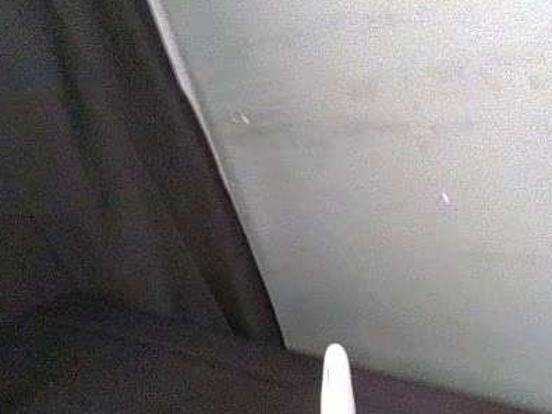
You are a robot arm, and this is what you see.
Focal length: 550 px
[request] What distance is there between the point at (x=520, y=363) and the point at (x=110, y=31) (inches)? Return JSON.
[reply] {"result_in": 31.2}
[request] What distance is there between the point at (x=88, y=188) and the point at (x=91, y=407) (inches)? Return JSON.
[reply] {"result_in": 16.4}
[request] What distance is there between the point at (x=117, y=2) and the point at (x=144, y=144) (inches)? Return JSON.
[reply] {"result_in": 8.6}
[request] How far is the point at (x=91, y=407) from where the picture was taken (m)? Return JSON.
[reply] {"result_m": 0.598}
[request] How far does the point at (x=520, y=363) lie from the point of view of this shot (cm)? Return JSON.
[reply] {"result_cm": 77.0}
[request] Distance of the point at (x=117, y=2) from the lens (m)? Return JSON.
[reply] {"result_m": 0.859}
